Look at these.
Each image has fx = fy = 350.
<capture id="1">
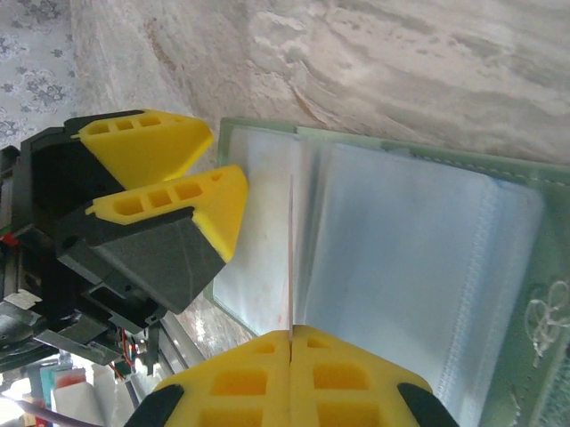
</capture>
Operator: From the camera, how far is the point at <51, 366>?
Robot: about 69.6 centimeters
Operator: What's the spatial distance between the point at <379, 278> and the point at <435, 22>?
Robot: about 7.7 centimeters
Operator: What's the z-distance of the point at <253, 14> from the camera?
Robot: about 15.8 centimeters
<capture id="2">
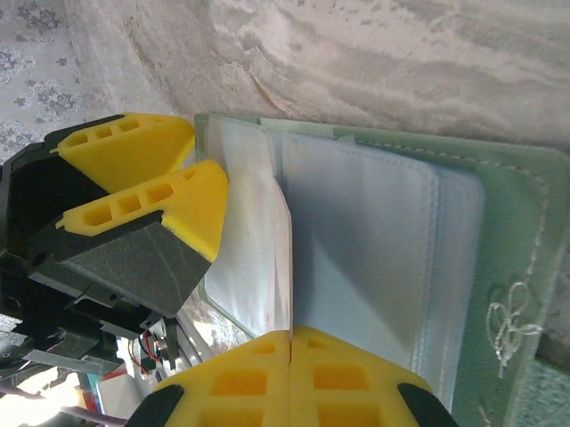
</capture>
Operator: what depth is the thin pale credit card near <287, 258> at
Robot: about 12.0 centimeters
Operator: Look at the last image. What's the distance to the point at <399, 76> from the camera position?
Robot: about 8.2 centimeters
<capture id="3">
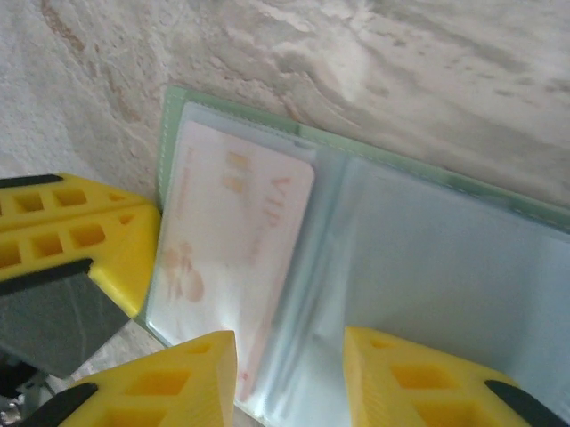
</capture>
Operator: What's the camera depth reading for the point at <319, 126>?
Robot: about 10.3 centimeters
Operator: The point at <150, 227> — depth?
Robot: about 13.3 centimeters
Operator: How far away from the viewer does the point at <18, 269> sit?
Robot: about 10.0 centimeters
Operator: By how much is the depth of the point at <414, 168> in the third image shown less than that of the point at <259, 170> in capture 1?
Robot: 7.7 centimeters
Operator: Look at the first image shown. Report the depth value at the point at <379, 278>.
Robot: about 11.5 centimeters
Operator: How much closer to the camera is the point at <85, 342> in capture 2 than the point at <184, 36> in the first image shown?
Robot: 7.7 centimeters
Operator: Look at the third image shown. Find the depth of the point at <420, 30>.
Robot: about 8.5 centimeters
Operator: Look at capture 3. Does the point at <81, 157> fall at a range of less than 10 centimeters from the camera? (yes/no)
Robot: no
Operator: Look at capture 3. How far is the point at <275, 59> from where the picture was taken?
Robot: about 10.9 centimeters
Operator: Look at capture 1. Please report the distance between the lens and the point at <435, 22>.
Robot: about 9.5 centimeters
